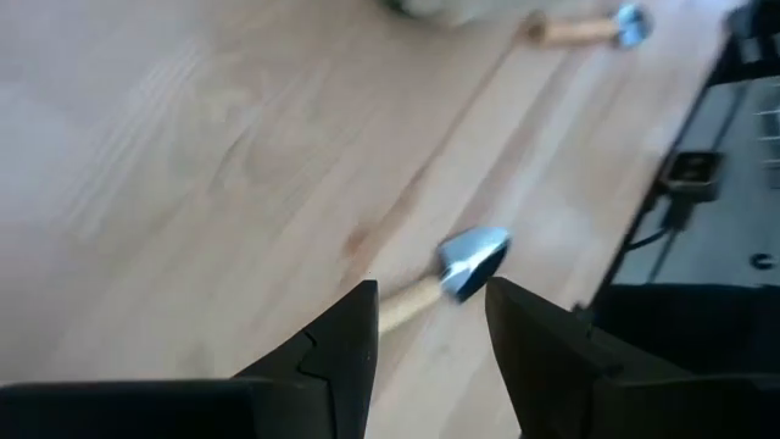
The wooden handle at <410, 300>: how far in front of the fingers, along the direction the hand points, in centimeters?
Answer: 11.7 centimeters.
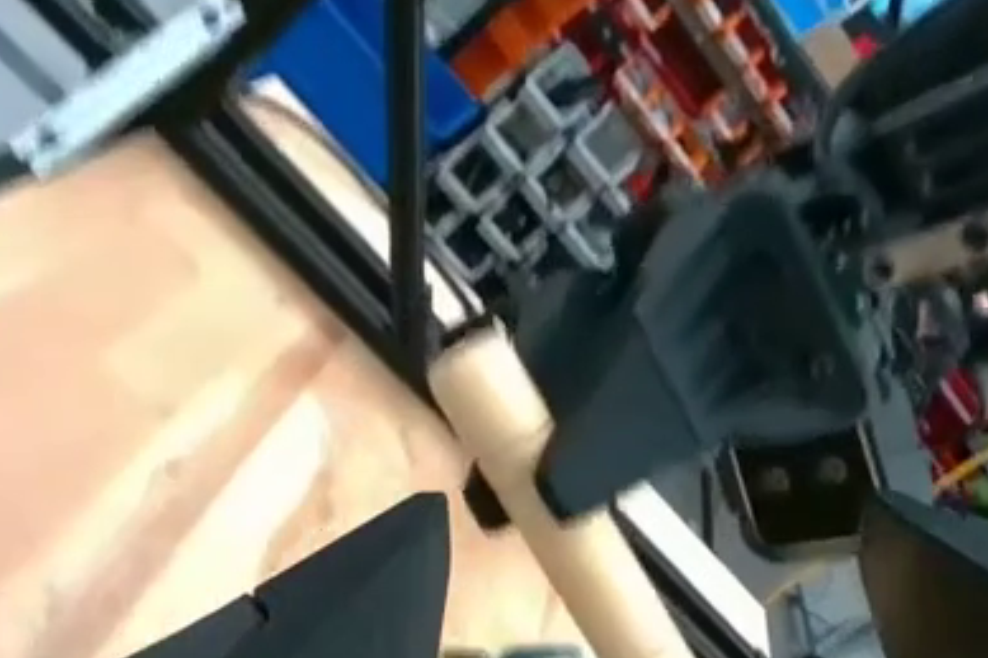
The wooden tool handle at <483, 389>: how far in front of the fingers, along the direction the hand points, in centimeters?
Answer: 4.8 centimeters.
